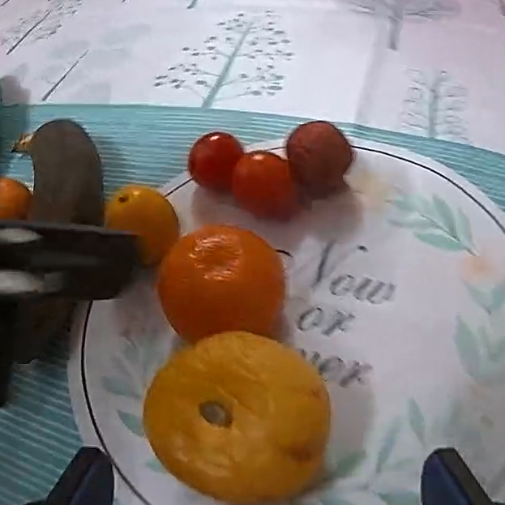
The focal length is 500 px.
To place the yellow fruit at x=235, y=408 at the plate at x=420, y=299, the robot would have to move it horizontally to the right in the image.
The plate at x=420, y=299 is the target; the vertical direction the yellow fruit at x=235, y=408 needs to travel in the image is up.
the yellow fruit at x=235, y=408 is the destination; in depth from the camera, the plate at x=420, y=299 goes closer
